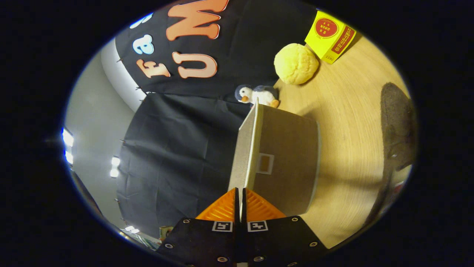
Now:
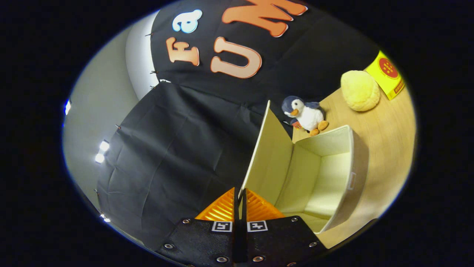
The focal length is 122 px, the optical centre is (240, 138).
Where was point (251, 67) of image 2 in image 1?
[210, 67]
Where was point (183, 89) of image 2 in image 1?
[167, 96]
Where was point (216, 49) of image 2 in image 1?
[177, 61]
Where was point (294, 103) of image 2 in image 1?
[241, 91]
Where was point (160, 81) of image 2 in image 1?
[146, 93]
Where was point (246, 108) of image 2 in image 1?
[222, 100]
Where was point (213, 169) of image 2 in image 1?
[204, 158]
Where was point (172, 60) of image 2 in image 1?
[148, 76]
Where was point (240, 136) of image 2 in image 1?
[220, 125]
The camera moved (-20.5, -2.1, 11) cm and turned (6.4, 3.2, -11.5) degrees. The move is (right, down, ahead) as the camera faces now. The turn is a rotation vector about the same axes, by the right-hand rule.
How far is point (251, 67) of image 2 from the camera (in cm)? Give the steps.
Match in image 1: (210, 67)
Lens distortion: too large to triangulate
Depth by eye ≈ 61.5 cm
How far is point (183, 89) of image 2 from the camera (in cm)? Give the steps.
Match in image 1: (167, 96)
Lens distortion: too large to triangulate
Depth by eye ≈ 100.3 cm
